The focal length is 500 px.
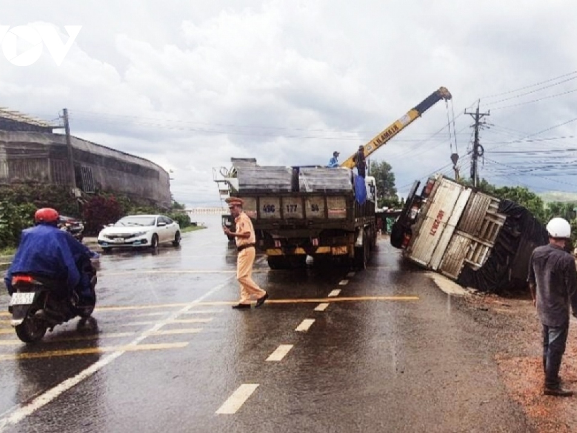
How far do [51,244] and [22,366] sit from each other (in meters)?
1.63

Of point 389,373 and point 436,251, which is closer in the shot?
point 389,373

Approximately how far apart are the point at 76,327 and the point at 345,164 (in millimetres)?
15573

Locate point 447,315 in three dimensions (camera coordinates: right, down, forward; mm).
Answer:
(2408, 1499, 7529)

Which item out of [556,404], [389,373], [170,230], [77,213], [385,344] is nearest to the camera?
[556,404]

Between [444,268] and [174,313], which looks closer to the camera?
[174,313]

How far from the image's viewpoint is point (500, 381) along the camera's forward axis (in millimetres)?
4586

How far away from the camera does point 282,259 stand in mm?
12874

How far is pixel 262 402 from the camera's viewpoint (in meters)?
4.10

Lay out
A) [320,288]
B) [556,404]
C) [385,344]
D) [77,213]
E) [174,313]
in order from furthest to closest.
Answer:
1. [77,213]
2. [320,288]
3. [174,313]
4. [385,344]
5. [556,404]

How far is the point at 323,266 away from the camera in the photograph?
524 inches

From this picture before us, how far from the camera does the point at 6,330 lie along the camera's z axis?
694 centimetres

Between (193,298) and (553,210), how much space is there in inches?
1335

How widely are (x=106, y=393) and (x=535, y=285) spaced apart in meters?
4.00

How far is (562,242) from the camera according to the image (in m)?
4.42

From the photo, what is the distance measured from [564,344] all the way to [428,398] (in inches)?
51.3

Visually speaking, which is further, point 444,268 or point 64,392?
point 444,268

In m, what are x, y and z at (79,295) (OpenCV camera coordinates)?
(-2.84, 1.07, 6.88)

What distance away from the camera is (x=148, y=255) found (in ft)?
57.7

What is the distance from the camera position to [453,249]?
1109cm

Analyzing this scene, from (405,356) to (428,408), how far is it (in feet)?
4.73

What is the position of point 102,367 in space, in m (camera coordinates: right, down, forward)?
(-1.88, 1.53, 5.13)

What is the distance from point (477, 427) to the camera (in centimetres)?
358
